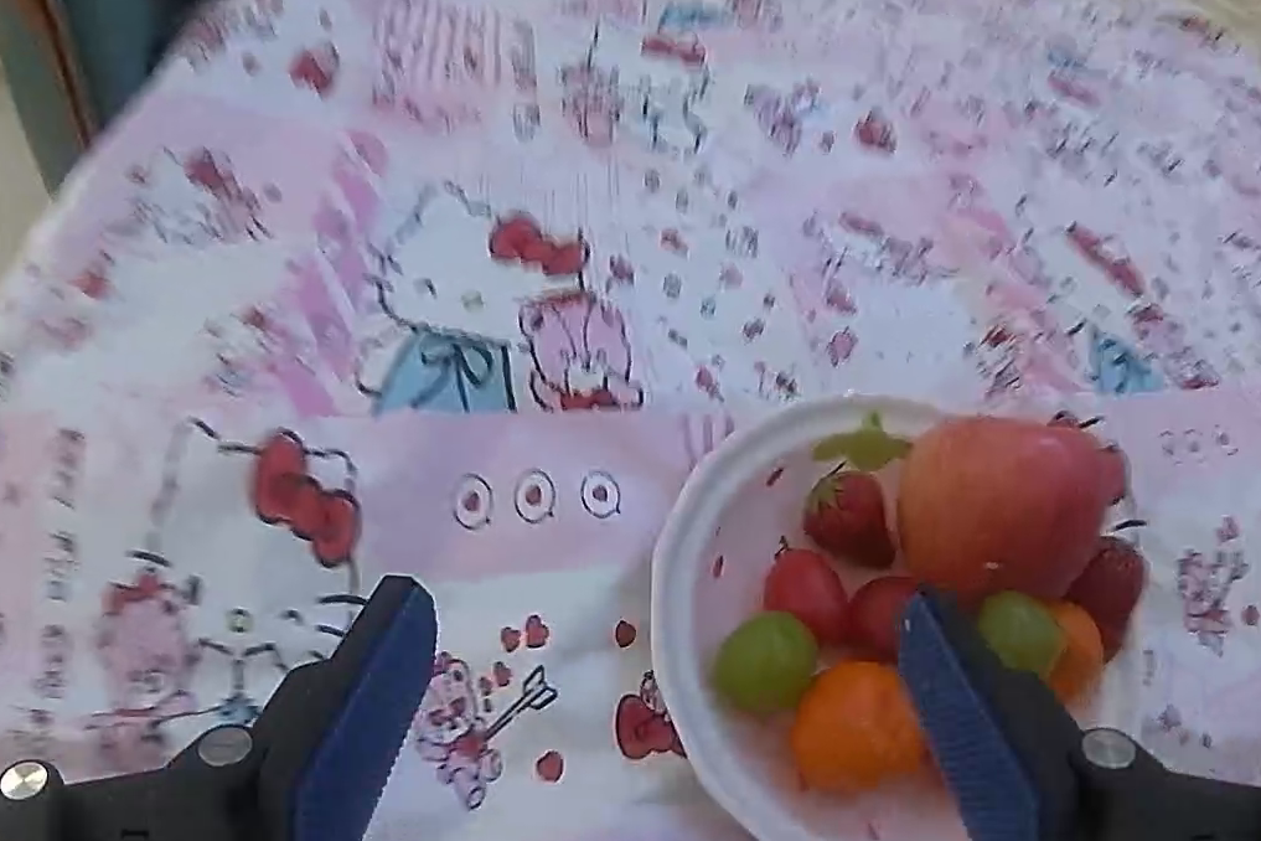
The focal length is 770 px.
**Question:** Looking at the picture, what's the actual width of the strawberry seen at 842,507? Use a full sentence.
**Answer:** The physical width of the strawberry seen at 842,507 comes out to 1.2 inches.

**Question:** what is distance of the soft cartoon-print bedspread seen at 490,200 to the camera
Use a full sentence.
**Answer:** The z-distance from the camera to the soft cartoon-print bedspread is 13.6 inches.

**Question:** Say the depth of the orange seen at 856,732. Use a full sentence.
**Answer:** Seen from the camera, the orange seen at 856,732 lies at a depth of 8.3 inches.

